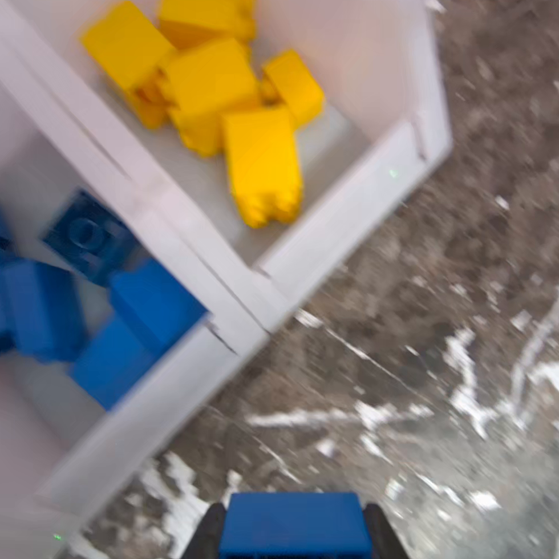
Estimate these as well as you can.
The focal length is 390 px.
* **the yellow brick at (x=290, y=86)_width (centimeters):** 2.4
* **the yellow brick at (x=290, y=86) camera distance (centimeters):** 20.0
